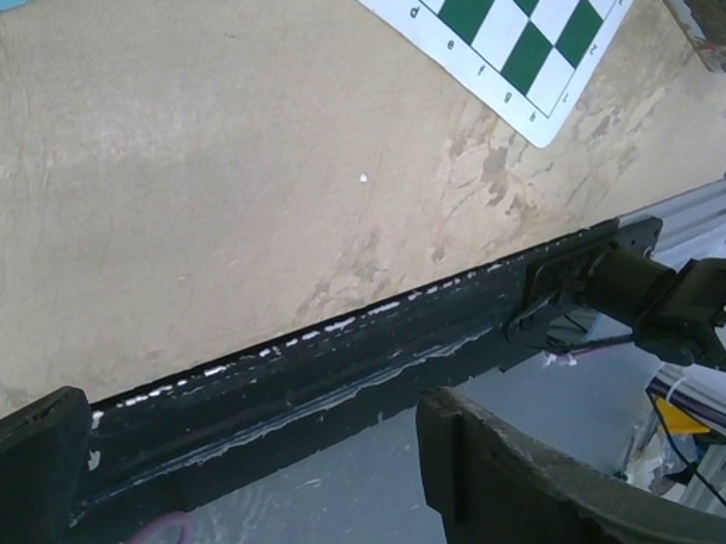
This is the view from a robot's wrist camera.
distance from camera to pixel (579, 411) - 0.759 metres
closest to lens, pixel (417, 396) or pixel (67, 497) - pixel (67, 497)
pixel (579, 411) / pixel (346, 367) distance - 0.434 metres
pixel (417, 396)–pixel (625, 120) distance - 0.291 metres
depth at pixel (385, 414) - 0.492 metres
